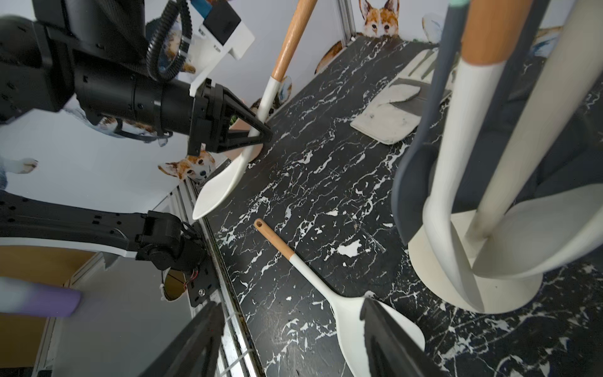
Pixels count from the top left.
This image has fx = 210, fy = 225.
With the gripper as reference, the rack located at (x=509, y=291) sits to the right.
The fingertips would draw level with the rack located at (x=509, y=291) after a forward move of 4.5 in.
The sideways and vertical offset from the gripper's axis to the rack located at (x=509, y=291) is 10.1 in right and 4.9 in down.
